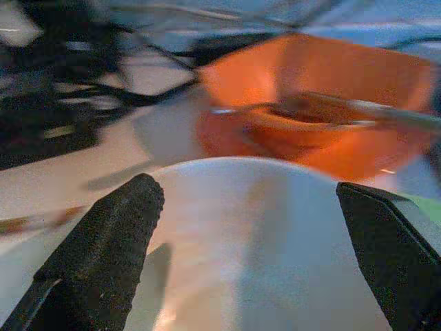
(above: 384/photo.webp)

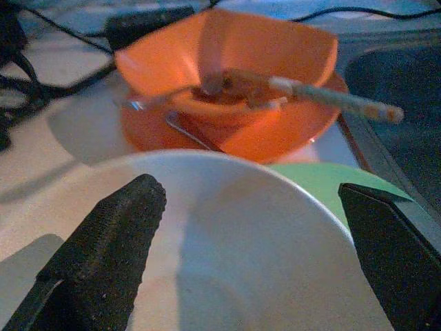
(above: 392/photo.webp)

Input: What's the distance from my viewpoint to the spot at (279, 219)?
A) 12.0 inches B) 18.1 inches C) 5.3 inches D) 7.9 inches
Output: C
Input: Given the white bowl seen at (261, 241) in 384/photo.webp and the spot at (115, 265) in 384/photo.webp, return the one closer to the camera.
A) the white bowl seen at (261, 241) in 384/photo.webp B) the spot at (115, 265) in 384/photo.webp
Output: B
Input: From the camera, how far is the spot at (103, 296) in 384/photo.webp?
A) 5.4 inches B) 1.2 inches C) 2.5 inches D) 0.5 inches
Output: C
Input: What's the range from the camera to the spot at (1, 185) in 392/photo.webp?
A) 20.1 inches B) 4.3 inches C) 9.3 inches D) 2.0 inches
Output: C
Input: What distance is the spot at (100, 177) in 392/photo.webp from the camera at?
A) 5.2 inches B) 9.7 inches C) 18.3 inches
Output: A
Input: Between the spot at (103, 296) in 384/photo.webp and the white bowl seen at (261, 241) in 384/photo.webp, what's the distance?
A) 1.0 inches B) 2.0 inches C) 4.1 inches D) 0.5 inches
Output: C
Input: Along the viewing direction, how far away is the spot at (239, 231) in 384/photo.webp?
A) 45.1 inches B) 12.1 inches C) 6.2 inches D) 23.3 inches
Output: C
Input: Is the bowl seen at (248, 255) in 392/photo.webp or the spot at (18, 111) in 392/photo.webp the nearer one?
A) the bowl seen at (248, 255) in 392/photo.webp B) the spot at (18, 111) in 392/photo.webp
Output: A
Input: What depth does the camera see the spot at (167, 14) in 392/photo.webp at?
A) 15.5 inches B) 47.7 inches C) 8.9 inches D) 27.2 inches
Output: A
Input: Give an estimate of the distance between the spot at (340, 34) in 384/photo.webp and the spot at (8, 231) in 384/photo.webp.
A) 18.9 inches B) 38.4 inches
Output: A
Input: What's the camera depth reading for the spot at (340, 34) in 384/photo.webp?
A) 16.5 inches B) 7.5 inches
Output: A
